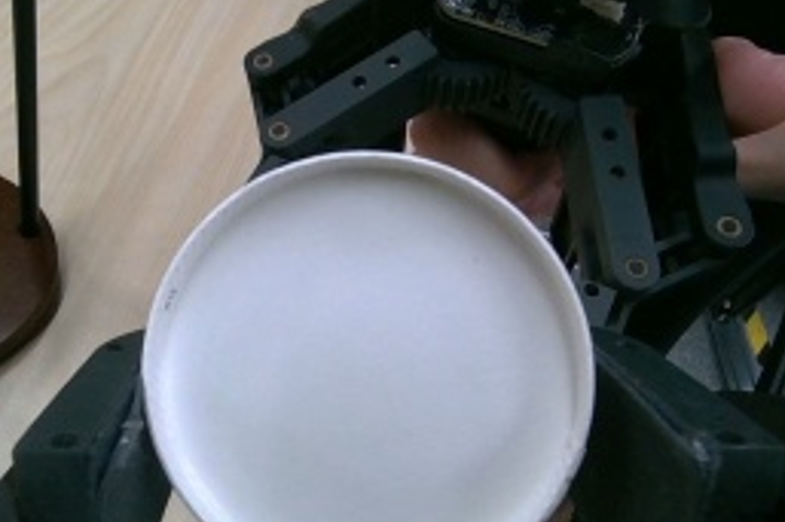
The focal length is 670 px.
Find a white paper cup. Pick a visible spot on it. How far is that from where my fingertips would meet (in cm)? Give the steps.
Where the fingertips would meet: at (359, 373), depth ≈ 11.4 cm
White paper cup: at (368, 364), depth ≈ 8.4 cm
Ahead = object depth − fingertip depth = 8.4 − 11.4 = -3.0 cm
Right of the fingertips ≈ -0.1 cm
Down from the fingertips ≈ -0.3 cm
Straight-line distance = √(ahead² + right² + down²) = √((-3.0)² + (-0.1)² + (-0.3)²) = 3.0 cm
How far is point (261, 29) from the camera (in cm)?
40.7
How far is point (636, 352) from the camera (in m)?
0.09
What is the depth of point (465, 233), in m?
0.09
